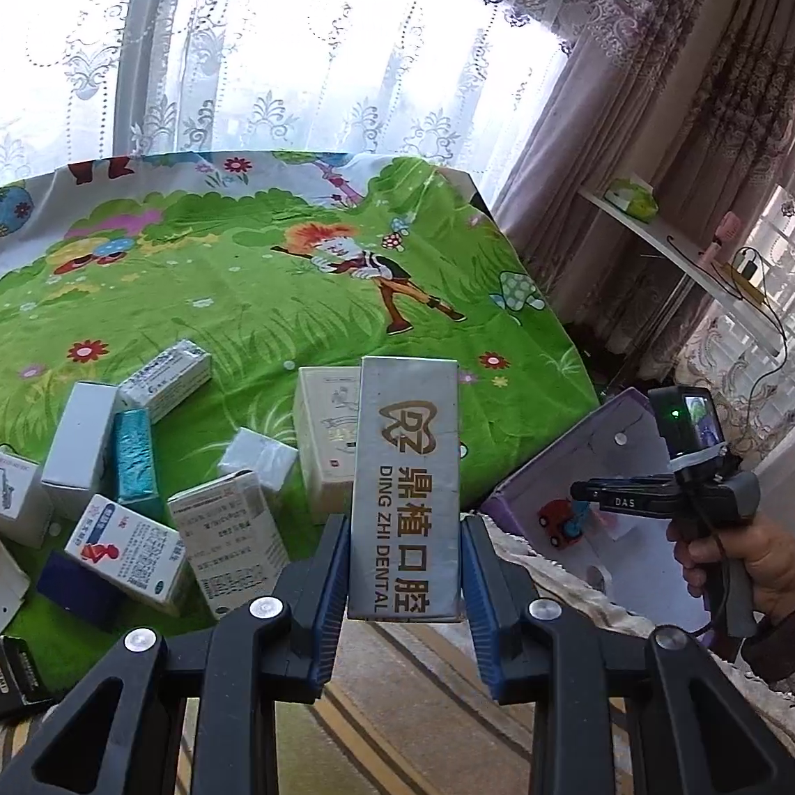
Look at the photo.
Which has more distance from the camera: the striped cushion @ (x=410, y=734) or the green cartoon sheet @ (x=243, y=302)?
The green cartoon sheet
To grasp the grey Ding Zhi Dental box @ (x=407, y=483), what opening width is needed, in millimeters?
29 millimeters
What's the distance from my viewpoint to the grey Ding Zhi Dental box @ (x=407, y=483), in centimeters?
11.7 centimeters
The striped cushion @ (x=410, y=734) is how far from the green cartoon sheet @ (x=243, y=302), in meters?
0.391 meters
